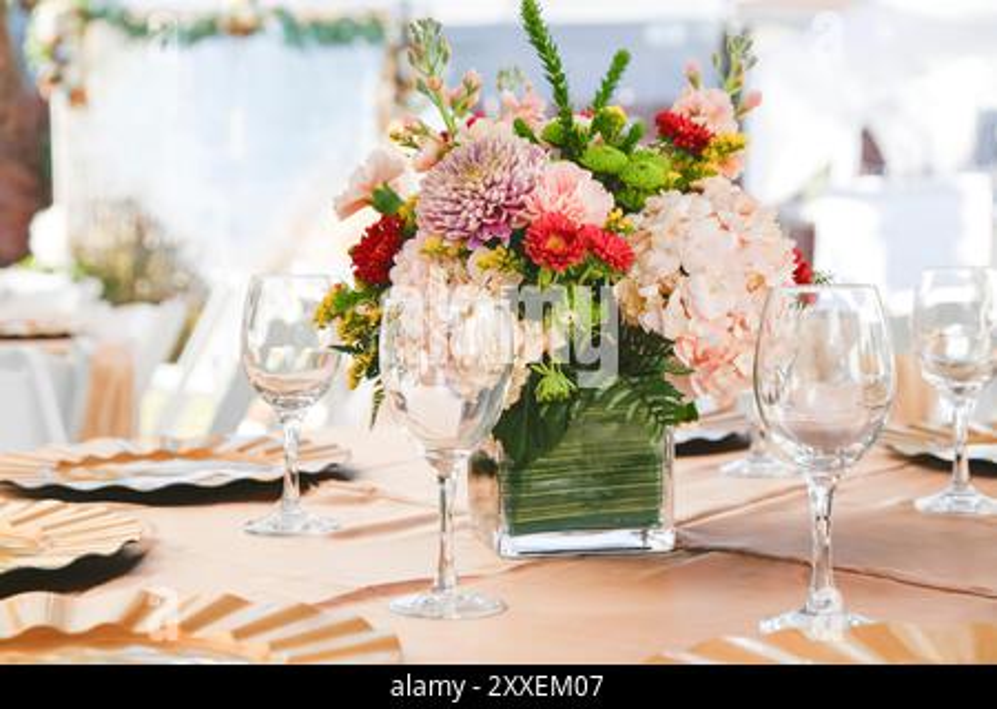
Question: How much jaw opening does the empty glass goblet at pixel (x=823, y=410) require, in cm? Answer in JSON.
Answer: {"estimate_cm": 8}

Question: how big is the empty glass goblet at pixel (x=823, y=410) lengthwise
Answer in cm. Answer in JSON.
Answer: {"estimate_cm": 21}

